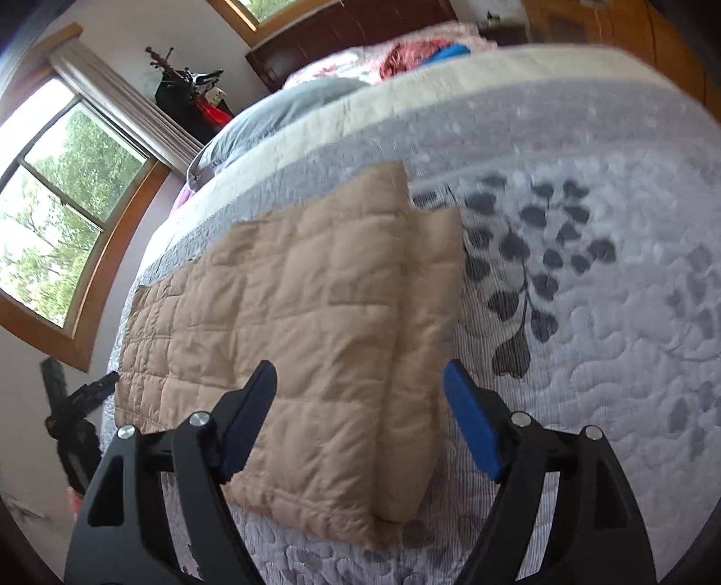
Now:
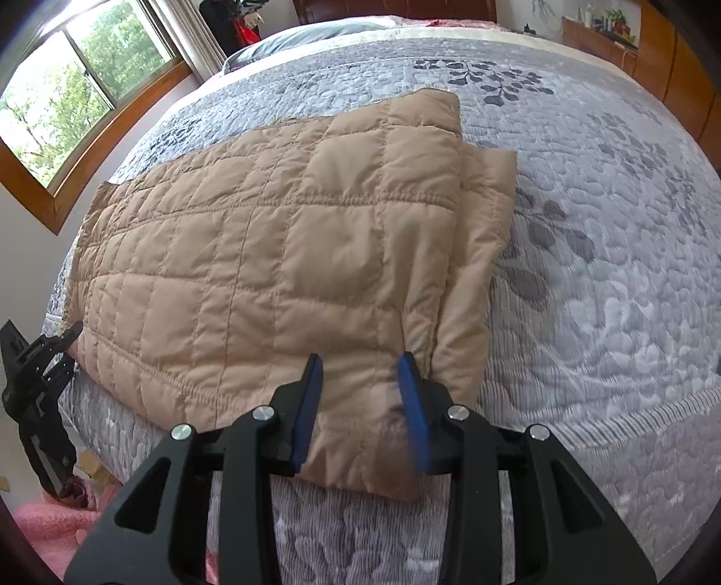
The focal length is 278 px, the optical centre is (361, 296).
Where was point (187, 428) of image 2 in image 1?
on the gripper
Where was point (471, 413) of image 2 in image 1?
on the gripper
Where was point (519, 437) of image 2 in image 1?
on the gripper
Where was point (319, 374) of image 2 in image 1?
on the gripper
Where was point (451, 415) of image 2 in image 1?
on the gripper
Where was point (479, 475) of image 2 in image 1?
on the gripper
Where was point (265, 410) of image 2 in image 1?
on the gripper
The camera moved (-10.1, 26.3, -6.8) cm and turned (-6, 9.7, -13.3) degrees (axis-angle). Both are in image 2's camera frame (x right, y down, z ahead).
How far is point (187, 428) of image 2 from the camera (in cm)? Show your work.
Same point in image 1: it moves with the camera, so can't triangulate
Estimated depth ≈ 6.5 cm
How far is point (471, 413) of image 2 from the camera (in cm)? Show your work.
Same point in image 1: it moves with the camera, so can't triangulate
Estimated depth ≈ 7.5 cm
